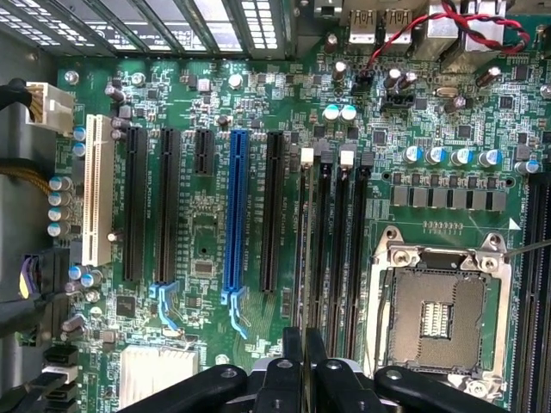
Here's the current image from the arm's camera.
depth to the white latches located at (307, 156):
18 cm
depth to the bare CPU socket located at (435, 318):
19 cm
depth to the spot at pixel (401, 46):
17 cm
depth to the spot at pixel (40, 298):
16 cm
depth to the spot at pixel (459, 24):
16 cm
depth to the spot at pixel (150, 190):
20 cm
